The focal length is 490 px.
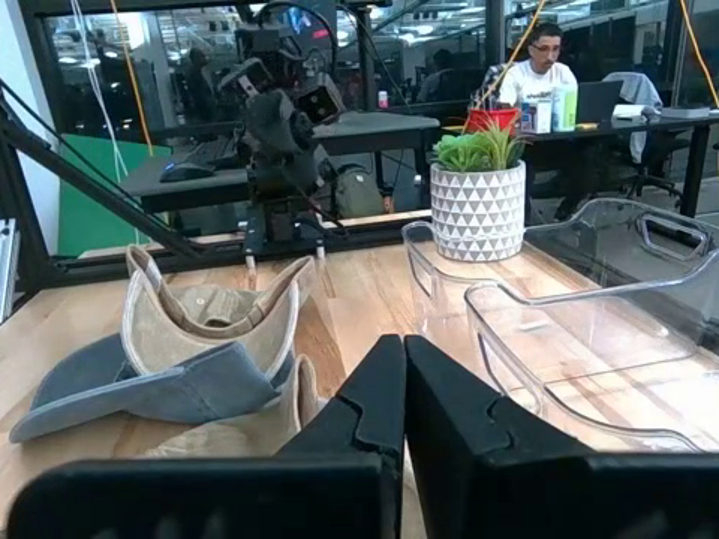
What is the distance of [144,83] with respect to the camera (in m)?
3.495

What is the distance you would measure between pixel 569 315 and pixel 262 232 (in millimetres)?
460

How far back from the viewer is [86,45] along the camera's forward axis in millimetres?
3345

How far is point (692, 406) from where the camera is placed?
14.16 inches

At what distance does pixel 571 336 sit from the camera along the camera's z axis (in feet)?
1.541

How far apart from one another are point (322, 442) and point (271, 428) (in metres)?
0.320

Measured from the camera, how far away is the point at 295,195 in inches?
28.71

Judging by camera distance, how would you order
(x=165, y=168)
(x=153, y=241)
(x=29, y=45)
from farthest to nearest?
(x=29, y=45)
(x=165, y=168)
(x=153, y=241)

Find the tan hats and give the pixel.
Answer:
(198, 345)

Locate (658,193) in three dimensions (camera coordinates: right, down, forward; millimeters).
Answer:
(2188, -554, 3523)

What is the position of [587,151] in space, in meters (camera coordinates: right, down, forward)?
(1.585, -0.816, 3.353)

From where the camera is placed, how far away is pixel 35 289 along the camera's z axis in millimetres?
695

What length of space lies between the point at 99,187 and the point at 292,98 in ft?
0.996

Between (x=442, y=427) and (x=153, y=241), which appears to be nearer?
(x=442, y=427)

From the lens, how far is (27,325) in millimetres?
589

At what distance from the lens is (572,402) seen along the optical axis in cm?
37.7

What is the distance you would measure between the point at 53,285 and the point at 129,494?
79.5cm

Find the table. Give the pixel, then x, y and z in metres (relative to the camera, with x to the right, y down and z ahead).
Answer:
[683, 122], at (1.904, -0.866, 2.821)

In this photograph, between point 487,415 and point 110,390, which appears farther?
point 110,390
